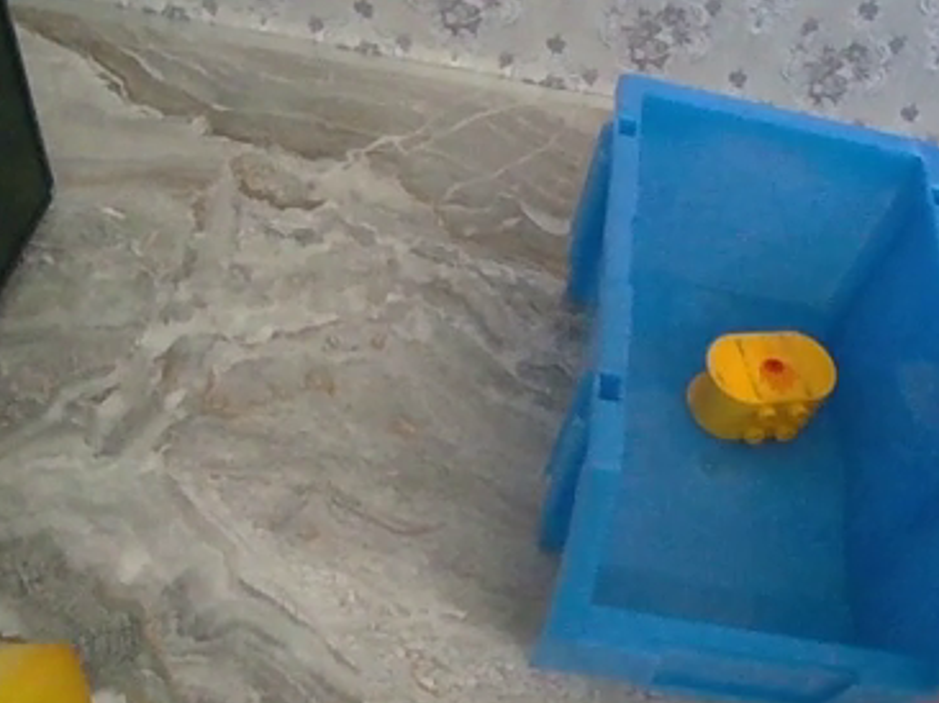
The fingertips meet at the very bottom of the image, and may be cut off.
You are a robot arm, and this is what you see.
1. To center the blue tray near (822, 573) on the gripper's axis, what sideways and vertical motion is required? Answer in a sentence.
The gripper should go 10.8 centimeters right and 21.7 centimeters down.
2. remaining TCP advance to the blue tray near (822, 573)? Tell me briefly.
The blue tray near (822, 573): 27.9 centimeters.
